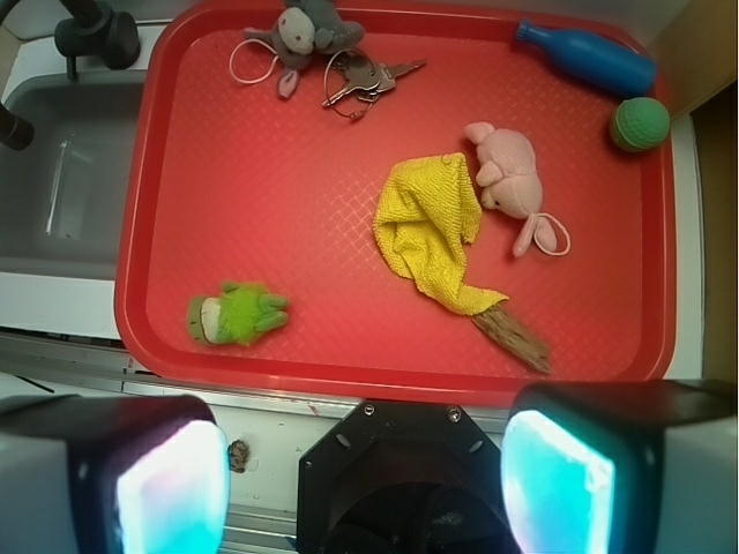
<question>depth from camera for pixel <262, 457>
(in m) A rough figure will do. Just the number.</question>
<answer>0.28</answer>
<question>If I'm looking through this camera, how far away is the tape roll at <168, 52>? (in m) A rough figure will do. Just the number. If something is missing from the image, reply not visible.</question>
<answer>not visible</answer>
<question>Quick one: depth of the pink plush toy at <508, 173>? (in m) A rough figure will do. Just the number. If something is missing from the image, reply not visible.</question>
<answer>0.26</answer>
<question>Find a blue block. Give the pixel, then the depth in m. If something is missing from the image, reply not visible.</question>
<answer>not visible</answer>
